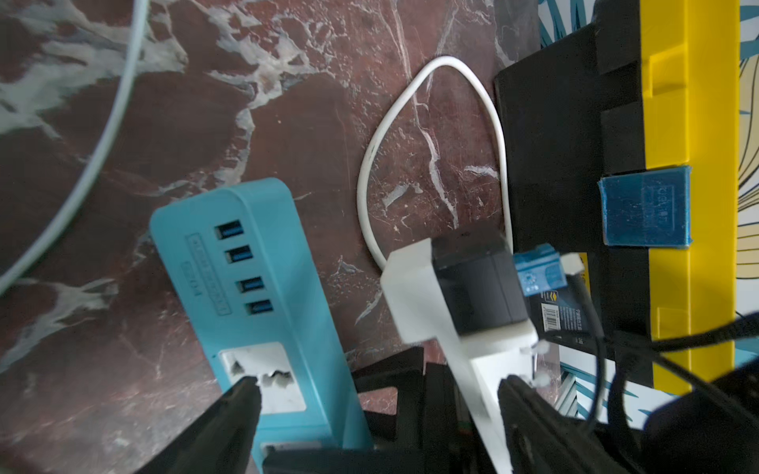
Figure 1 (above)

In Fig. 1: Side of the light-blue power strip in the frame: left.
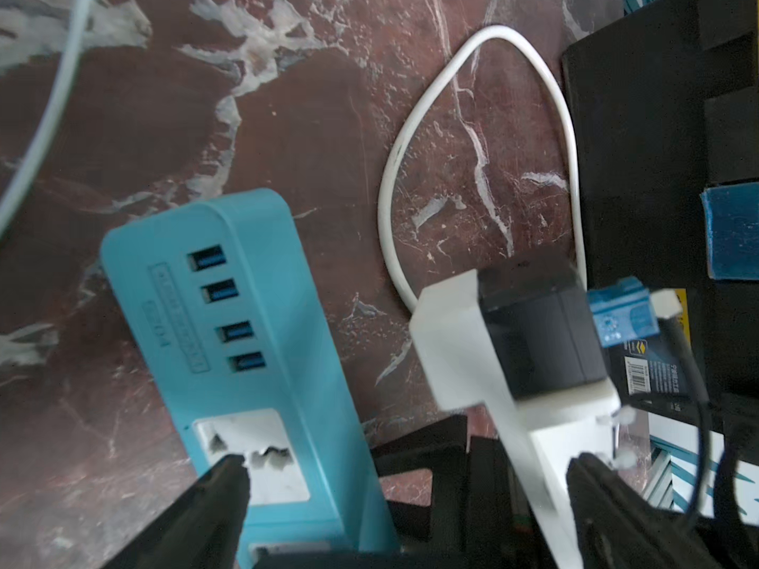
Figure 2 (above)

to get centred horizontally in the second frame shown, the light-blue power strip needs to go right.
